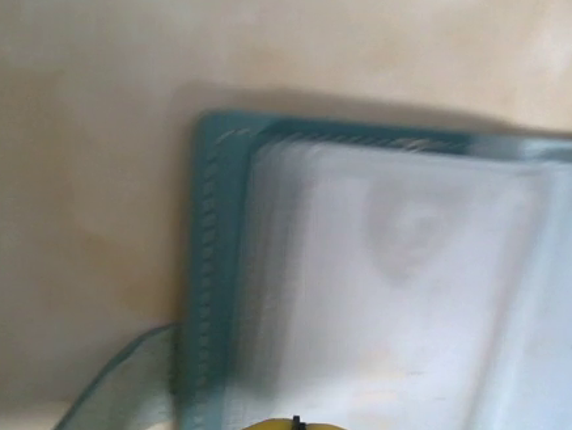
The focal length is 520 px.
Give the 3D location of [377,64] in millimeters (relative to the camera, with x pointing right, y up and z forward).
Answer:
(18, 28, 101)

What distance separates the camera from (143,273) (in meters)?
0.095

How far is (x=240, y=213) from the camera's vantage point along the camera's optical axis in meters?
0.091

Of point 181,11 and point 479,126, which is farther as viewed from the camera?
point 479,126

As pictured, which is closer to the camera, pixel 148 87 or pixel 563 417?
pixel 148 87

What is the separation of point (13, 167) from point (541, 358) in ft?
0.424

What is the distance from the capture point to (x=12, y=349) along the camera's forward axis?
90mm

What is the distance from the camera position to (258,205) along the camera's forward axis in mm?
91

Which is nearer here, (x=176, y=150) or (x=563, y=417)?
(x=176, y=150)

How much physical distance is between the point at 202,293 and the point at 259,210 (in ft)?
0.061

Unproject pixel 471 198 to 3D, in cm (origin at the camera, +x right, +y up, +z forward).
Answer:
(3.9, 0.3, 10.7)

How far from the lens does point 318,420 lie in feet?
0.357

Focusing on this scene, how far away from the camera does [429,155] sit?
101 millimetres

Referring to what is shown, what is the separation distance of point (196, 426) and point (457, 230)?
68 millimetres

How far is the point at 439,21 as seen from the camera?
0.338 ft

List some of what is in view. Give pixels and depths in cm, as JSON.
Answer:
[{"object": "card holder", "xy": [436, 320], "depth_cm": 11.2}]

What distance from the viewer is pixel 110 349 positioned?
0.096 metres

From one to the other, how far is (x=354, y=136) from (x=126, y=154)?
4.1 centimetres
